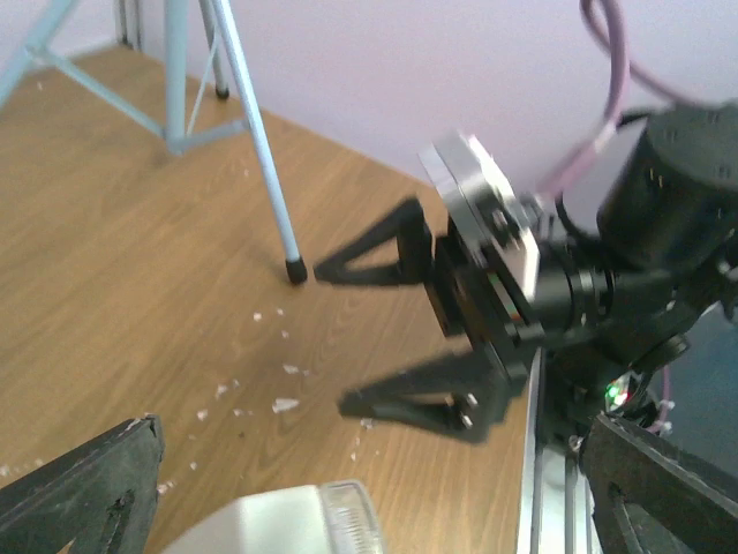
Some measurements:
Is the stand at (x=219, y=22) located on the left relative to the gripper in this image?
Yes.

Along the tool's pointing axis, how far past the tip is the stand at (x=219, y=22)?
34.5 cm.

